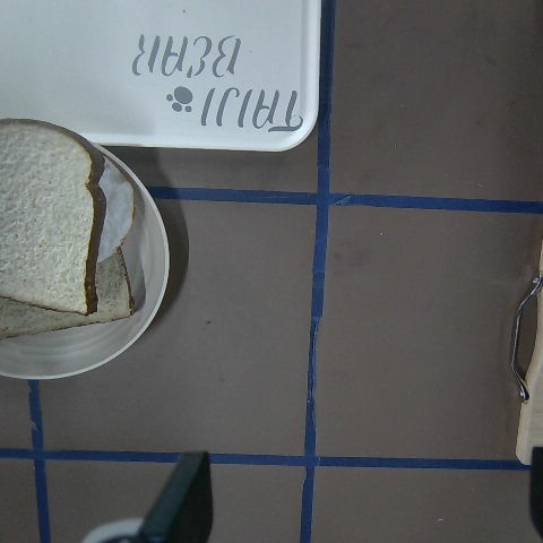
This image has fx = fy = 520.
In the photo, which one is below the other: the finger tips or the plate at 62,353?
the finger tips

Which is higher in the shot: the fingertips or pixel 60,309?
pixel 60,309

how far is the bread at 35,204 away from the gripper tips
302 millimetres

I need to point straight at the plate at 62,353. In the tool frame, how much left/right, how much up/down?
237 millimetres left; 37 millimetres down

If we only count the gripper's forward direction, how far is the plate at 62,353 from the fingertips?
279 millimetres

